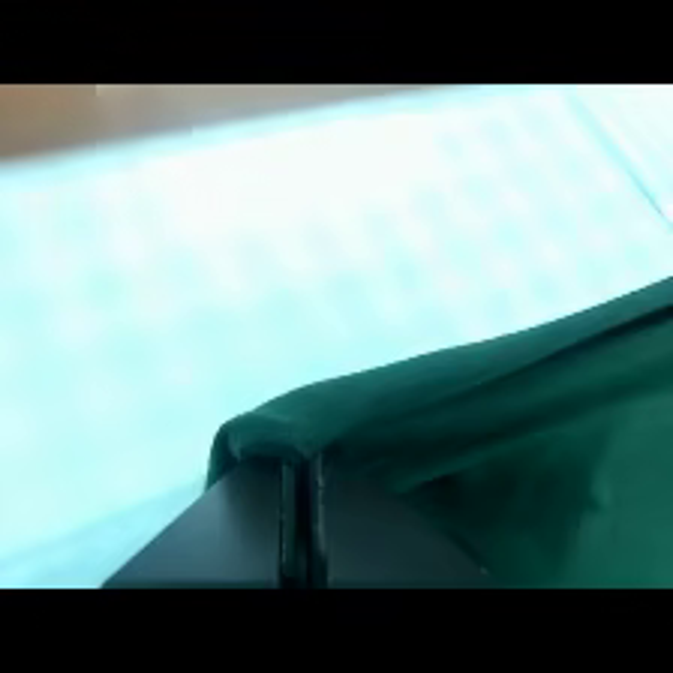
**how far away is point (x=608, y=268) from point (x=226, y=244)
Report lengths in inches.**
17.5 inches.

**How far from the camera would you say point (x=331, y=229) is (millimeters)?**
766 millimeters.

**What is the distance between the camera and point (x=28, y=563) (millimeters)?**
538 millimeters.

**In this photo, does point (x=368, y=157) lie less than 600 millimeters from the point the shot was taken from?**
Nope.

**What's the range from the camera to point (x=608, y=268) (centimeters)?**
83.9 centimeters.

